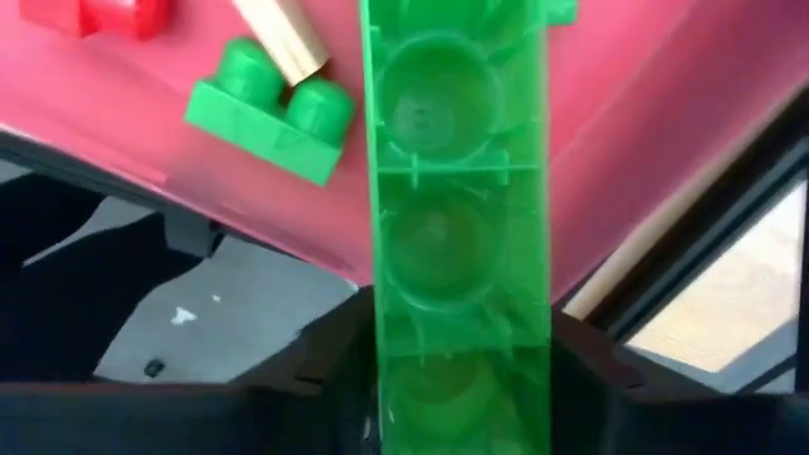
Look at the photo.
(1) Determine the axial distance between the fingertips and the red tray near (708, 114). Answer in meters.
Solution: 0.072 meters.
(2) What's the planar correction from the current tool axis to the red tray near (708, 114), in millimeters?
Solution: 110 millimeters right, then 42 millimeters up.
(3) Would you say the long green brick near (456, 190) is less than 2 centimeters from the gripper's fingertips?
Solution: No.
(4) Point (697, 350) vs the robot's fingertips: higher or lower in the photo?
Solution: Lower.
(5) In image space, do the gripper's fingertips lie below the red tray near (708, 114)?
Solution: Yes.
